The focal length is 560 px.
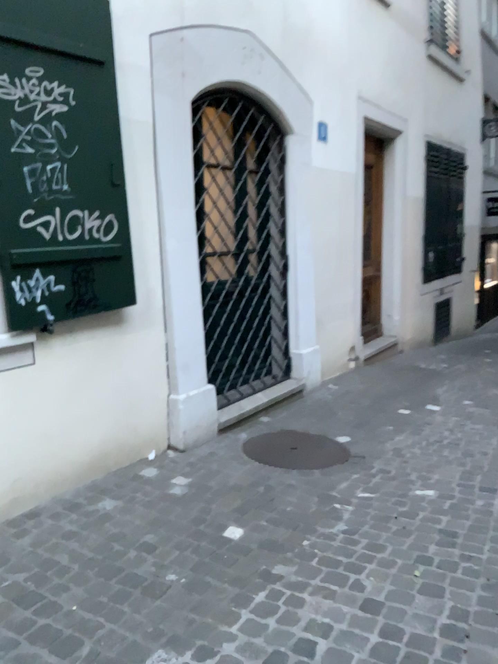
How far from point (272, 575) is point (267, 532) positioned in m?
0.36

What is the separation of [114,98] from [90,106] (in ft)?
0.59

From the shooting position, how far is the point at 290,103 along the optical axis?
15.3ft

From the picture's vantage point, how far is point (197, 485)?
123 inches

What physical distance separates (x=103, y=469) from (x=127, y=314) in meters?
0.91

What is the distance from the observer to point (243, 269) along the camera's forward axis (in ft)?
15.2

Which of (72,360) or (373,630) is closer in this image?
(373,630)

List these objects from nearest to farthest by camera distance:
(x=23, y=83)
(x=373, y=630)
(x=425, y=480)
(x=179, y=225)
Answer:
1. (x=373, y=630)
2. (x=23, y=83)
3. (x=425, y=480)
4. (x=179, y=225)

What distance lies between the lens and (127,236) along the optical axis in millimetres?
3186

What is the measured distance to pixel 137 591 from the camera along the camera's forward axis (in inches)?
84.4

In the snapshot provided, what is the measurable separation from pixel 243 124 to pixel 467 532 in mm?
3298

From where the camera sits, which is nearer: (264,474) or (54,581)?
(54,581)

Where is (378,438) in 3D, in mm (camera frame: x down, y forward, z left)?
(806, 3945, -927)

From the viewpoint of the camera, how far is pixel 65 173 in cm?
277

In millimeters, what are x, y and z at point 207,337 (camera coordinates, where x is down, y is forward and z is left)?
(93, 4141, 301)

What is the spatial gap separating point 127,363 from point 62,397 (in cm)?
48

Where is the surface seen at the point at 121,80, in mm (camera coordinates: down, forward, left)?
(-1368, 3115, 706)

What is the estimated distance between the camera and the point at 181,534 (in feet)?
8.43

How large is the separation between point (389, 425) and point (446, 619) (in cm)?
232

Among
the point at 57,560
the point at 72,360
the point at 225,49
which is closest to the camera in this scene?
the point at 57,560

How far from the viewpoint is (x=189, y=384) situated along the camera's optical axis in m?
3.70

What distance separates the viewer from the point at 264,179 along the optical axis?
476cm

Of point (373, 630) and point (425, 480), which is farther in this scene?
point (425, 480)
